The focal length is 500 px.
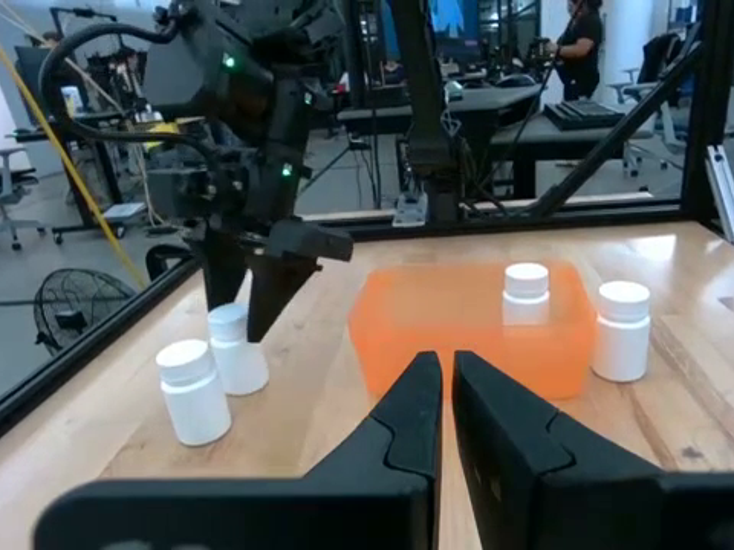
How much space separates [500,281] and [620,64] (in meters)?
4.681

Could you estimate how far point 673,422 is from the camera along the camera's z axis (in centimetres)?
32.5

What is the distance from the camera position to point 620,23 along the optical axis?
160.49 inches

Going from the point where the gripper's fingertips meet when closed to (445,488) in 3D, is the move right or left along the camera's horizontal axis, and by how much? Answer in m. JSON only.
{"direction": "right", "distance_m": 0.032}

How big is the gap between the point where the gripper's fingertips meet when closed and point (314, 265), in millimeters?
284

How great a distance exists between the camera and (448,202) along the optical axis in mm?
740

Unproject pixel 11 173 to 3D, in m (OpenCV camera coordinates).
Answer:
(-2.672, -0.766, 3.868)

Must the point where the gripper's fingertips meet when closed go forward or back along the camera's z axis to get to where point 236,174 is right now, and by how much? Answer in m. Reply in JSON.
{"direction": "forward", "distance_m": 0.248}

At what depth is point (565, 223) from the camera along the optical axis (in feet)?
2.339

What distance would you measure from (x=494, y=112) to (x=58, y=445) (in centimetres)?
105.3

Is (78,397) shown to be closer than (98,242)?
Yes

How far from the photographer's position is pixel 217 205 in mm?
351

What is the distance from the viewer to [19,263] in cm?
370.4

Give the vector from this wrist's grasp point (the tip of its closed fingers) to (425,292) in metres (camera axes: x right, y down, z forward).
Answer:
(0.039, -0.004, 0.348)

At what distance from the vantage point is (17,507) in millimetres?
334

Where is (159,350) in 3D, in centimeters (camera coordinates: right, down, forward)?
(-21.1, 7.8, 51.8)

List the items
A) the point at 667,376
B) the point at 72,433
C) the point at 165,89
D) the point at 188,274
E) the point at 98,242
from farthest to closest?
the point at 98,242
the point at 188,274
the point at 72,433
the point at 667,376
the point at 165,89

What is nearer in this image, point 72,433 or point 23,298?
point 72,433

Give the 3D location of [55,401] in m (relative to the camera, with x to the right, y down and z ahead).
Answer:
(-0.275, 0.112, 0.452)

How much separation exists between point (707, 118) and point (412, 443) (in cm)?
75.8

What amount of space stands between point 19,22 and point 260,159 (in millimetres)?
4341

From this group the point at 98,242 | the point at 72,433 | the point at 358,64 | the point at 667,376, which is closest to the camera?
the point at 667,376

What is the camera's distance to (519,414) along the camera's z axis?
0.239 feet

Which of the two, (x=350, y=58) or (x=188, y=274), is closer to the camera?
(x=188, y=274)

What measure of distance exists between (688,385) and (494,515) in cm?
36.2

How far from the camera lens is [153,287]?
0.643m

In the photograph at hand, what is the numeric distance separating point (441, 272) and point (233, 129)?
0.710 feet
